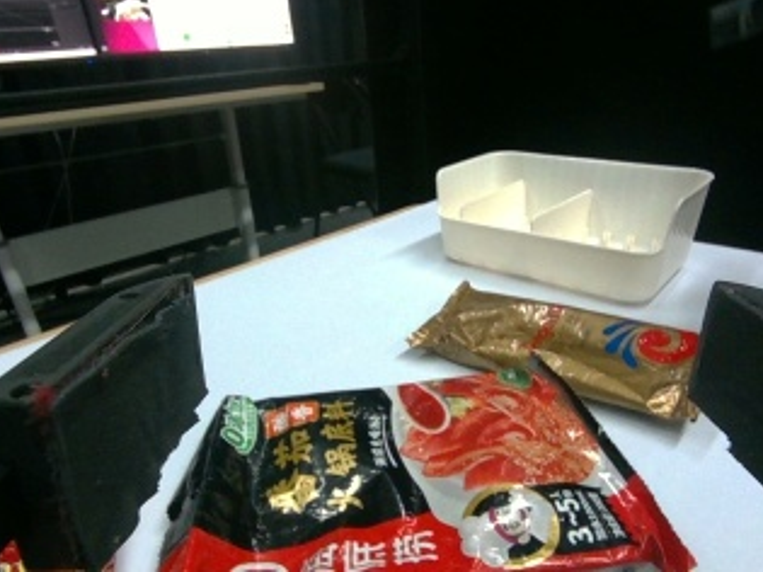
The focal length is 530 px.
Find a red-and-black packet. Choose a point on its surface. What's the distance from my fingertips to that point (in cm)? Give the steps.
Where the fingertips would meet: pixel (442, 316), depth ~ 11.4 cm
Red-and-black packet: pixel (429, 488), depth ~ 24.4 cm
Forward = object depth - fingertip depth = 24.4 - 11.4 = 13.0 cm
Right of the fingertips ~ 0.5 cm
Down from the fingertips ~ 8.8 cm
Distance = sqrt(forward**2 + right**2 + down**2) = sqrt(13.0**2 + 0.5**2 + 8.8**2) = 15.7 cm
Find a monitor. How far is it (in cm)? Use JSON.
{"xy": [90, 20], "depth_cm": 142.4}
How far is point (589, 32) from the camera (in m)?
1.065
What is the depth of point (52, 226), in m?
1.770
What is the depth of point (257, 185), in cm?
253.2
